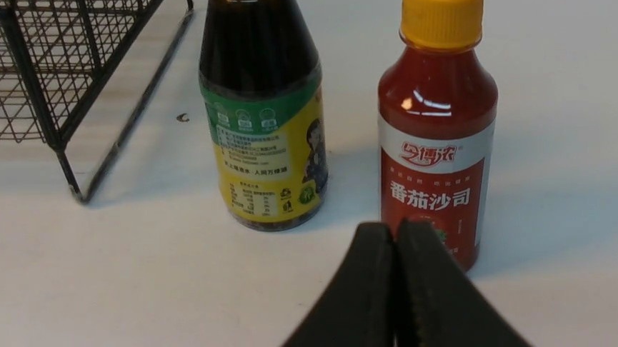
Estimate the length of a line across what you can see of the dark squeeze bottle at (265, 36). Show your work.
Real span ≈ 4.7 cm
Opposite edges: (201, 42), (309, 33)
Apparent span = √((309 − 201)² + (42 − 33)²) = 108 px
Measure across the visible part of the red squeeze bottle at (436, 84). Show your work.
Real span ≈ 4.7 cm
Opposite edges: (382, 77), (497, 92)
Apparent span = √((497 − 382)² + (92 − 77)²) = 116 px
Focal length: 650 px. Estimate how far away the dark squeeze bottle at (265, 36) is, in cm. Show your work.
Depth = focal length × real span ÷ apparent span = 650 × 4.7 ÷ 108 = 28.3 cm
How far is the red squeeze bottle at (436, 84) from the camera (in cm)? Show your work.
Depth = focal length × real span ÷ apparent span = 650 × 4.7 ÷ 116 = 26.3 cm
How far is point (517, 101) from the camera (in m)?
0.442
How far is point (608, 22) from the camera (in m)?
0.539
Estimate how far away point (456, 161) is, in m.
0.264
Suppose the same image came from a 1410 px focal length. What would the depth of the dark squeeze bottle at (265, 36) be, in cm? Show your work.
Depth = focal length × real span ÷ apparent span = 1410 × 4.7 ÷ 108 = 61.4 cm
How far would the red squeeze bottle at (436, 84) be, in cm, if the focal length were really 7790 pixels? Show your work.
Depth = focal length × real span ÷ apparent span = 7790 × 4.7 ÷ 116 = 315.6 cm
